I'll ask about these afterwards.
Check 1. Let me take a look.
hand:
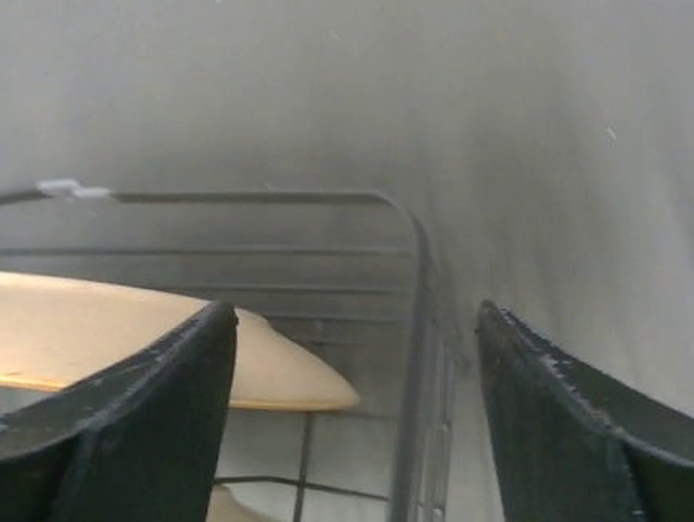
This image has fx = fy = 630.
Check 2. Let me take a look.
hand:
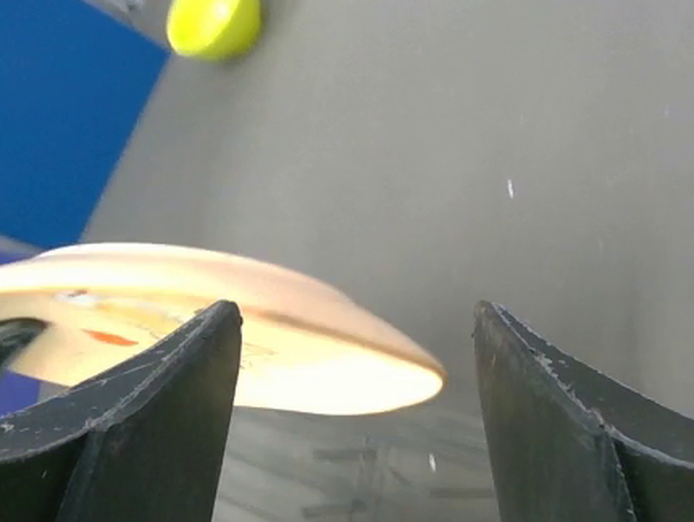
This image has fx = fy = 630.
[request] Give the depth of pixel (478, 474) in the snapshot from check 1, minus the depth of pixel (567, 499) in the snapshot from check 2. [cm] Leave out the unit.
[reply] 19.0
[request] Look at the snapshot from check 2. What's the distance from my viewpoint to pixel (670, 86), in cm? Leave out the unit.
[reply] 37.5
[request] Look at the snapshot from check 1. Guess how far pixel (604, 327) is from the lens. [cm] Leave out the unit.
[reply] 24.2
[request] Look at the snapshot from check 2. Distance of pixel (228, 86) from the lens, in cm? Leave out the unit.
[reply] 67.8
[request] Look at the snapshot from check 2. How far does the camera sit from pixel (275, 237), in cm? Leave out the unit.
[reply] 56.1
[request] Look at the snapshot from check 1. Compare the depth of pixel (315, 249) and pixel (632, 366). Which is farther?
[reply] pixel (315, 249)
